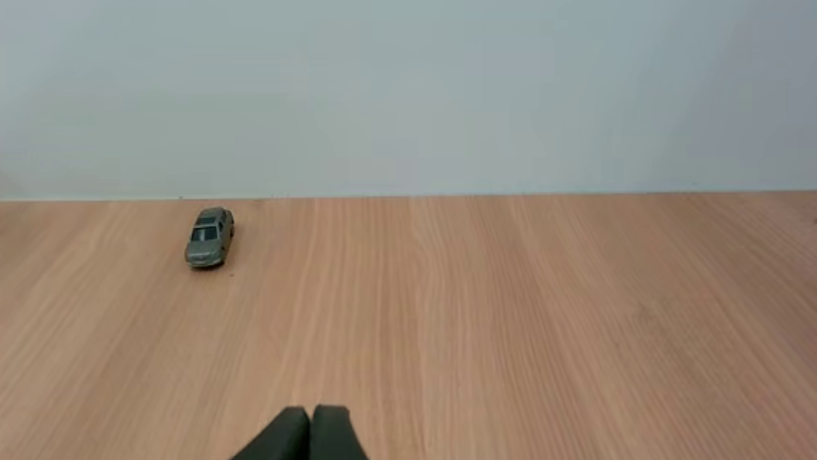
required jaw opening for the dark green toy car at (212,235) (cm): 2.9
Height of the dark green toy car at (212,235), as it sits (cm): 2.2
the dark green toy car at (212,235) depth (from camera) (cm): 40.4
